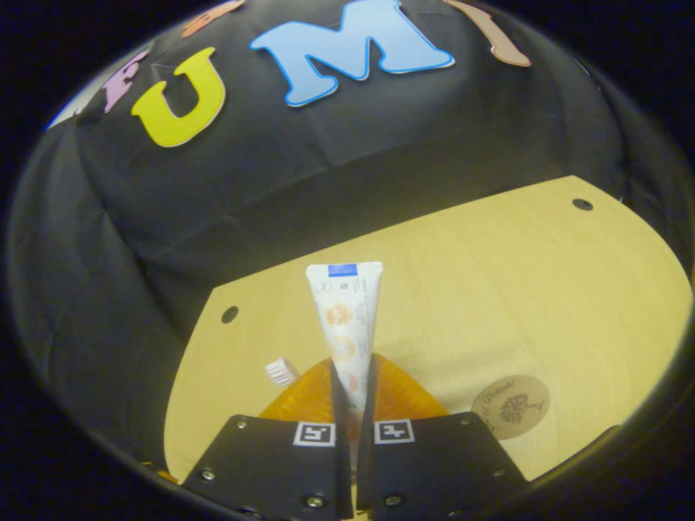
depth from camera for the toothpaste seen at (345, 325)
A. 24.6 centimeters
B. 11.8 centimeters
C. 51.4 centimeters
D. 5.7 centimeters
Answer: B.
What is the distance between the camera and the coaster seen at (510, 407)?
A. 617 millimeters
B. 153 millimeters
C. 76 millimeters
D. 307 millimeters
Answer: B.
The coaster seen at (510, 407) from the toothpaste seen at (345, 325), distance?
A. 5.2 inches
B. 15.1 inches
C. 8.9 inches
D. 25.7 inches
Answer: C.
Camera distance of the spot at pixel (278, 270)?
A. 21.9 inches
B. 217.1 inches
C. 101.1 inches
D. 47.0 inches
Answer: A.
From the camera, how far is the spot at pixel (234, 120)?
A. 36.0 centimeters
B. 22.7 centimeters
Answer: A.
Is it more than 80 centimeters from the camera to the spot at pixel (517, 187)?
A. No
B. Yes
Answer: A.
